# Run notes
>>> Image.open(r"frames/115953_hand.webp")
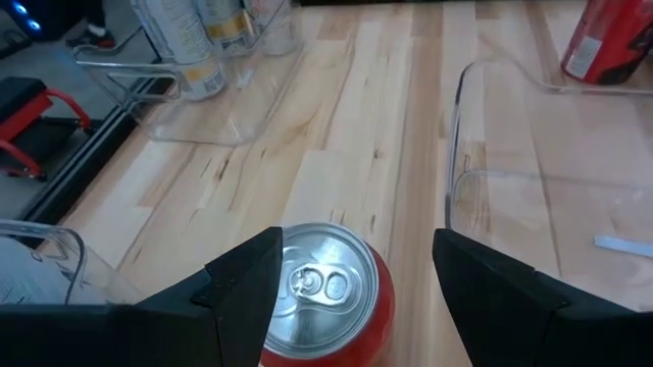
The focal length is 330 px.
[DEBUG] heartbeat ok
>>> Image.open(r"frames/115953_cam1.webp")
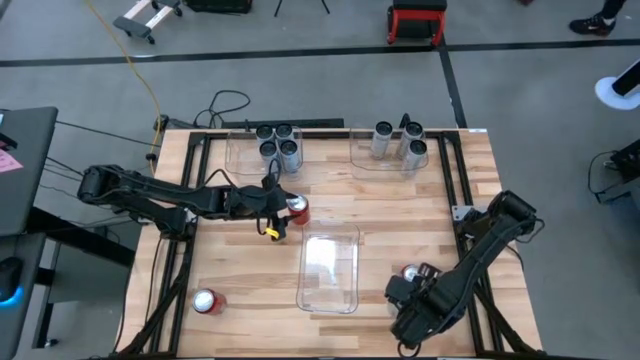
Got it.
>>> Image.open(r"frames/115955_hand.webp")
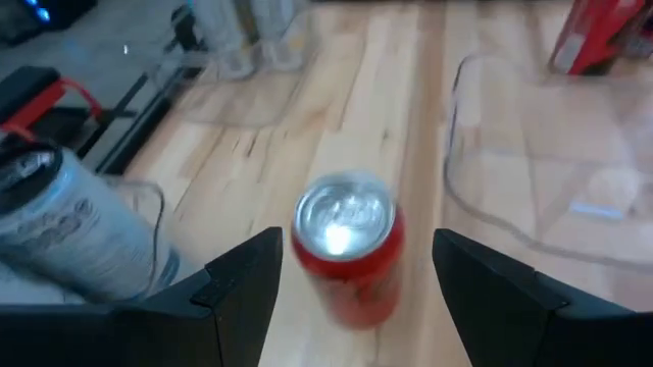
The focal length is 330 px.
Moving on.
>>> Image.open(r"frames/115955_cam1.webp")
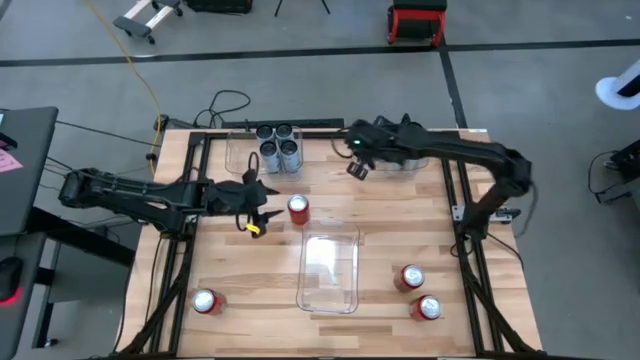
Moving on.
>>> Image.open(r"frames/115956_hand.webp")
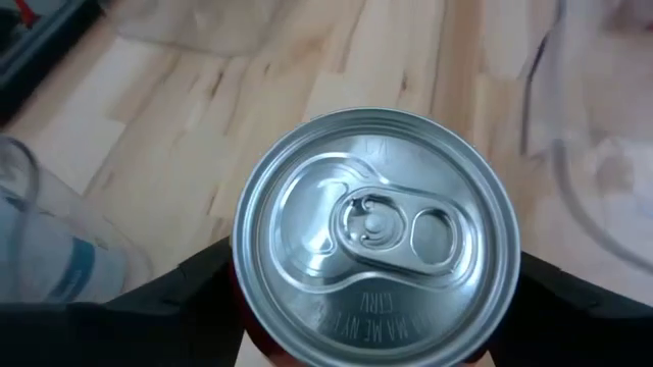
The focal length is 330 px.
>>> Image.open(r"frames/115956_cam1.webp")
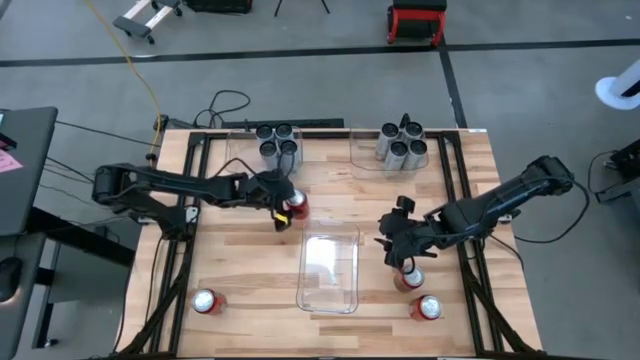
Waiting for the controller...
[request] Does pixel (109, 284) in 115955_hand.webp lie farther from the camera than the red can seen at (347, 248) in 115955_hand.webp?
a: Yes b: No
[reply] a
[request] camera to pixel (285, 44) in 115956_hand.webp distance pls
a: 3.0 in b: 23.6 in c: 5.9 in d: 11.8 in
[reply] d
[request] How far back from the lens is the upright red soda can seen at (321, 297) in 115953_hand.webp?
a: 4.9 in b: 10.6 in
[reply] a
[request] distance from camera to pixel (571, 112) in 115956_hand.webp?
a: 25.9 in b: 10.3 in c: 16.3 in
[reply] b
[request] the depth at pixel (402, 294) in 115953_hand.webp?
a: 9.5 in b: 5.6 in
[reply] a
